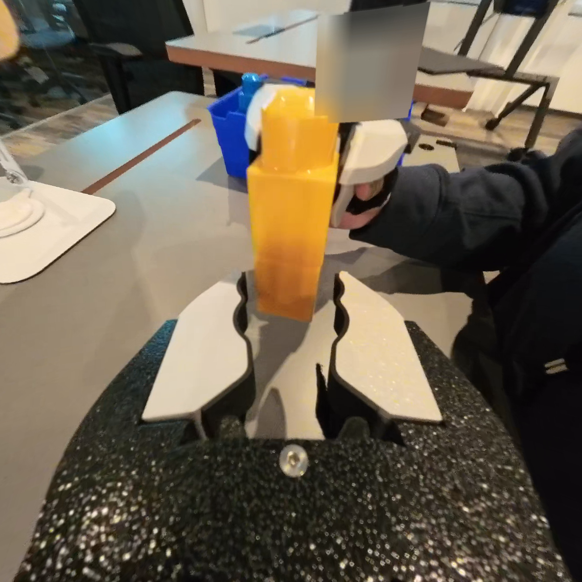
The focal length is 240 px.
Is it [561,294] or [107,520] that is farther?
[561,294]

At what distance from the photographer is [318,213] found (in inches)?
3.52

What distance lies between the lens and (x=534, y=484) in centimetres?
18.7

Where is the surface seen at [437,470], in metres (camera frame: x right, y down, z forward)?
(0.031, 0.038, 0.052)

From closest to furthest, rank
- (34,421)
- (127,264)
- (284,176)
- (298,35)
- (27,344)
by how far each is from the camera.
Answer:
(284,176) < (34,421) < (27,344) < (127,264) < (298,35)

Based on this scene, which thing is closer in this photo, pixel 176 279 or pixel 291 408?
pixel 291 408

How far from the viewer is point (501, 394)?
0.754ft

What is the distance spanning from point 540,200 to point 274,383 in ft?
1.043

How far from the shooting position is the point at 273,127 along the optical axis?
0.072 m

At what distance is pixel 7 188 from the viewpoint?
365 mm

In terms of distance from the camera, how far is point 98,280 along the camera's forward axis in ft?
0.925

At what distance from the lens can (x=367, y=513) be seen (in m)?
0.043

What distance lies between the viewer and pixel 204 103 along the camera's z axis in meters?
0.645

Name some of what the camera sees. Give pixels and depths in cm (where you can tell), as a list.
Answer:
- top block [296,138]: 7.4 cm
- blue bin [229,138]: 37.3 cm
- grey table [94,346]: 23.5 cm
- white mat [47,233]: 31.7 cm
- blue block [250,88]

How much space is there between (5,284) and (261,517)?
1.275ft

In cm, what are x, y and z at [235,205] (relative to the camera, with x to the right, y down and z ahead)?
(-8.6, -13.5, 38.4)

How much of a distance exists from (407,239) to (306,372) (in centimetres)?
17.7

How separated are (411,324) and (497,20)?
13.484 feet
